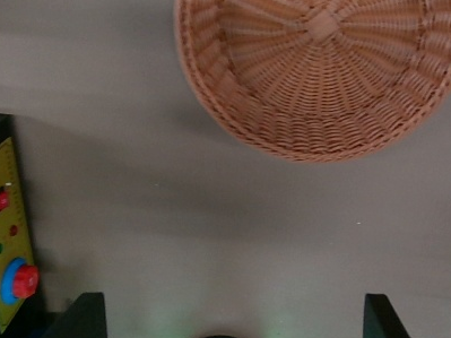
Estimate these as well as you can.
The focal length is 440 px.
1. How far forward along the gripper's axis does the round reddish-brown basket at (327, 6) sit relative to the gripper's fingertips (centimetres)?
32.6 centimetres
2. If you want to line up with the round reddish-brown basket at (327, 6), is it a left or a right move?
Right
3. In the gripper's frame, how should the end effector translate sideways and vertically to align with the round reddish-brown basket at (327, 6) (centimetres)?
Right 7.3 centimetres, then up 16.1 centimetres
